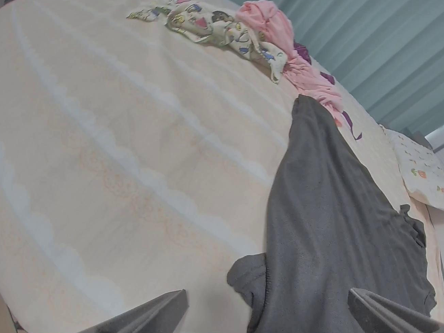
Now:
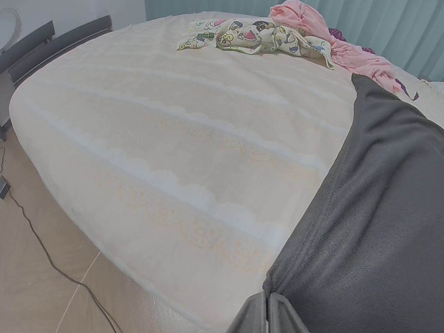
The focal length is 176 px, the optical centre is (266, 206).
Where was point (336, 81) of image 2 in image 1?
[270, 96]
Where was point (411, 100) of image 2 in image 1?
[353, 138]
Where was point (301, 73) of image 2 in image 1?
[232, 76]
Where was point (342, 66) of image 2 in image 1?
[293, 83]
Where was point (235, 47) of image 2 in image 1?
[183, 31]
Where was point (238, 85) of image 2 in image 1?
[142, 72]
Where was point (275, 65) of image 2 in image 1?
[209, 60]
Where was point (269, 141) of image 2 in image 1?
[119, 148]
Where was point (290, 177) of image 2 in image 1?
[113, 198]
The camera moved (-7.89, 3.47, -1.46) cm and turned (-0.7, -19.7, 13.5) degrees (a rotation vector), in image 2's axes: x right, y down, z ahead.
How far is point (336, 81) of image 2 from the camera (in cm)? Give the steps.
Same point in image 1: (270, 96)
Lens distortion: too large to triangulate
Depth ≈ 27.2 cm
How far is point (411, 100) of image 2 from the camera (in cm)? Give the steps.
Same point in image 1: (353, 138)
Lens distortion: too large to triangulate
Depth ≈ 35.6 cm
